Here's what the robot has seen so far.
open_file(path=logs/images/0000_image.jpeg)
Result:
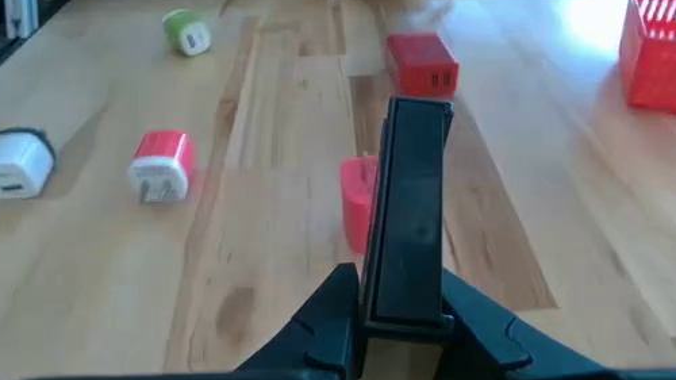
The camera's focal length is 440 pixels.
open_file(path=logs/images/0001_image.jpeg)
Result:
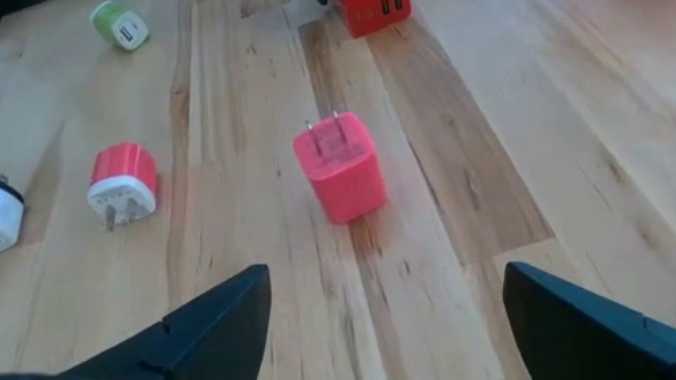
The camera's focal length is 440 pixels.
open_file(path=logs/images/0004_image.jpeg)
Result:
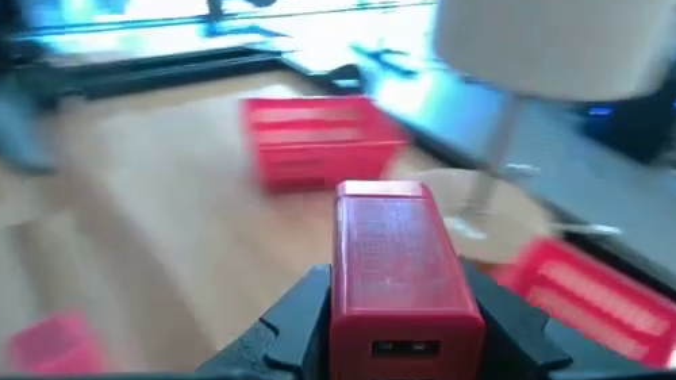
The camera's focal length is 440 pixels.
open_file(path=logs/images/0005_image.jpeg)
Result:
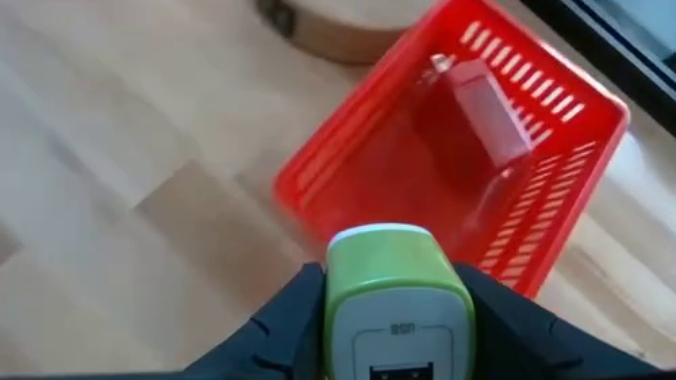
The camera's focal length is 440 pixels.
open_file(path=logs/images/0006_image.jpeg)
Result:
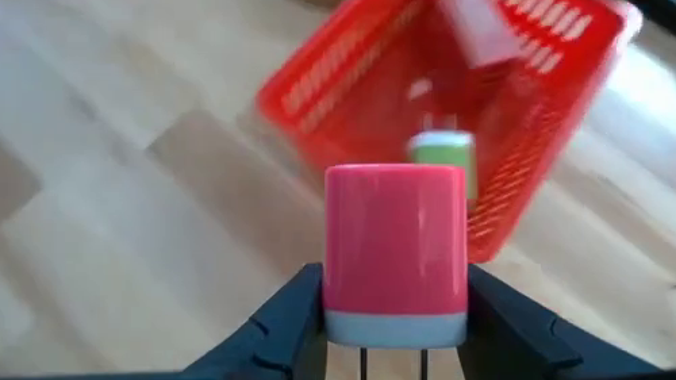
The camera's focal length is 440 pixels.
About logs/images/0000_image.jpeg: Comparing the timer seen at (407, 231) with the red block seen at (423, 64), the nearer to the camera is the timer.
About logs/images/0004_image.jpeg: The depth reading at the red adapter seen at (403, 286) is 3.1 inches.
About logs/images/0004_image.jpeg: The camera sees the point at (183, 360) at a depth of 11.0 inches.
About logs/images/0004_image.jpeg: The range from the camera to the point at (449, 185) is 16.5 inches.
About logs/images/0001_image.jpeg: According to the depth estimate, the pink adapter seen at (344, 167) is 7.6 inches from the camera.
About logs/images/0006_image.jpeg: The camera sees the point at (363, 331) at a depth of 3.1 inches.
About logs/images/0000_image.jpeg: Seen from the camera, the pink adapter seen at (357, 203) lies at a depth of 8.2 inches.
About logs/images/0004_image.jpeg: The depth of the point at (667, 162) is 95.8 inches.
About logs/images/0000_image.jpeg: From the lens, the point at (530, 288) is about 8.3 inches away.
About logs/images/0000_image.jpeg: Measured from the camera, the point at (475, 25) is 17.2 inches away.
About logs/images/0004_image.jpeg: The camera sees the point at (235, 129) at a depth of 21.4 inches.
